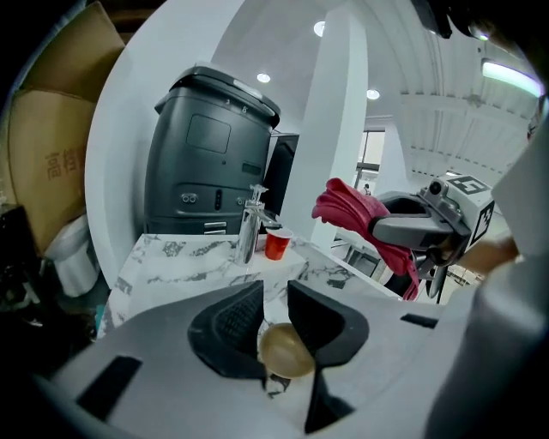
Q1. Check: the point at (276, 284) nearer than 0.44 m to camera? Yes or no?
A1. Yes.

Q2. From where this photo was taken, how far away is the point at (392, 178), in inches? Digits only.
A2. 153.0

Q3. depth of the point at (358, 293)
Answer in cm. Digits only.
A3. 25.6

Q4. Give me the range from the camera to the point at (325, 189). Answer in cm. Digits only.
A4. 48.8

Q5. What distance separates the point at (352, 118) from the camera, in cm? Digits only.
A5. 44.0

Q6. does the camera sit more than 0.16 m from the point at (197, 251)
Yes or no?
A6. Yes.

